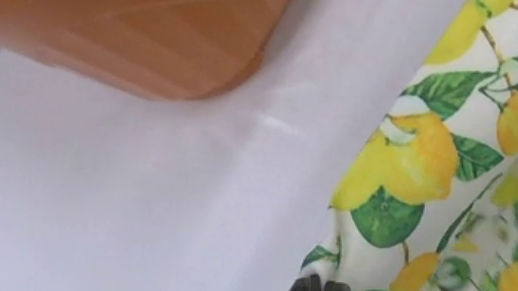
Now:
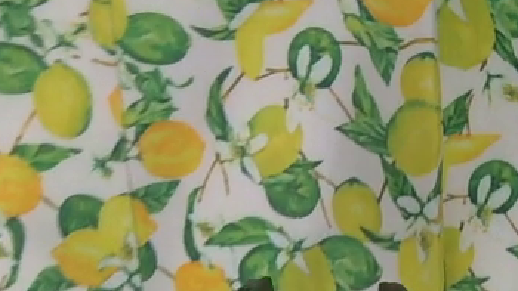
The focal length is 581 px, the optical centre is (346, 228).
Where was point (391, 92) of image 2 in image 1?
out of view
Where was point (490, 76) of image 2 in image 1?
out of view
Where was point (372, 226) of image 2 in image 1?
out of view
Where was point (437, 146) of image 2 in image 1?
out of view
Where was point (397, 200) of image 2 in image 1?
out of view
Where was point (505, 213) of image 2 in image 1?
out of view
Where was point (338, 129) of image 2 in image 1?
out of view
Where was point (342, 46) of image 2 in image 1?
out of view
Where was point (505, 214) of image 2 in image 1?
out of view
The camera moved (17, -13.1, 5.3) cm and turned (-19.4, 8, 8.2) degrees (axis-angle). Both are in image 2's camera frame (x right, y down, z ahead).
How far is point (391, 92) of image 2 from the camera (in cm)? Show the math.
In image 1: out of view, so can't triangulate
Depth ≈ 18.3 cm
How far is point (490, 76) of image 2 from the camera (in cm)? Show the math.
In image 1: out of view, so can't triangulate
Depth ≈ 19.2 cm
